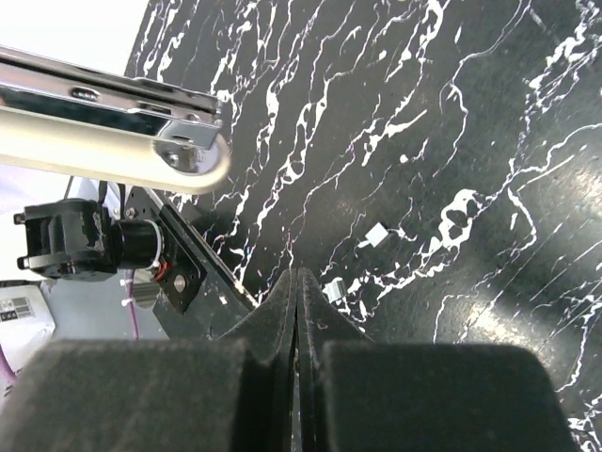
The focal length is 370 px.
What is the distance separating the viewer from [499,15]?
25.1 cm

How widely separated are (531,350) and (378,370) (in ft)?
0.83

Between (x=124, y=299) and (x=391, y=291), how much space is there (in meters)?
0.41

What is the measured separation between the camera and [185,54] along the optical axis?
47.1 centimetres

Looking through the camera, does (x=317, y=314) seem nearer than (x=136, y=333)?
Yes

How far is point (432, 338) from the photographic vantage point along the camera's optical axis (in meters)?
0.27

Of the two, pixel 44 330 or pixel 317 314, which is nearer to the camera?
pixel 317 314

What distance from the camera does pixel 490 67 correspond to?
25.3cm

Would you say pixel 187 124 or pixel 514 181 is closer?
pixel 187 124

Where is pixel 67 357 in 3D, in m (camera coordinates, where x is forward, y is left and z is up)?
(0.033, 0.021, -0.012)

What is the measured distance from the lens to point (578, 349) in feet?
0.72

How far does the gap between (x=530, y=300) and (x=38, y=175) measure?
74.7 centimetres

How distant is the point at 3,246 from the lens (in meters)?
0.35

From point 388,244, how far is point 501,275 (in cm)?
8.4

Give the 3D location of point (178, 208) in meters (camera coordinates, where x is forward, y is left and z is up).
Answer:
(0.469, 0.157, 0.027)

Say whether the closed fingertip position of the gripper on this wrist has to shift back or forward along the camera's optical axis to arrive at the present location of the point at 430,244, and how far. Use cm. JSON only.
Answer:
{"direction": "forward", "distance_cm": 12.5}

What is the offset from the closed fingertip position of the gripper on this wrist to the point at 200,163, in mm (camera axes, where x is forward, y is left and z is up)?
(22, 45, 50)

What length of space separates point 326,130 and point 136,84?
205 mm

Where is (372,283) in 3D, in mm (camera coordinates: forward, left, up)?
(301, -58, -44)

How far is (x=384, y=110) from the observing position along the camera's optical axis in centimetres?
30.0

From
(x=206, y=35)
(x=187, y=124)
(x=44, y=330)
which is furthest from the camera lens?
(x=44, y=330)

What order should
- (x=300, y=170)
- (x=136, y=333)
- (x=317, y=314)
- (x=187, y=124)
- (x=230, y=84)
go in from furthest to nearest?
1. (x=136, y=333)
2. (x=230, y=84)
3. (x=300, y=170)
4. (x=187, y=124)
5. (x=317, y=314)

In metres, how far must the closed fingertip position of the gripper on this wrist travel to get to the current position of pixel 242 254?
0.25

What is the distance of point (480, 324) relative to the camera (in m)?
0.25

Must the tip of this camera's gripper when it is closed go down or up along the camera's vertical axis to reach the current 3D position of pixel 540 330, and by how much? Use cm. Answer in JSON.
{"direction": "down", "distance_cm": 4.3}

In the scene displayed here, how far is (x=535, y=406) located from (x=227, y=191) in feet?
1.31

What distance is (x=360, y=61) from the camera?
12.42 inches
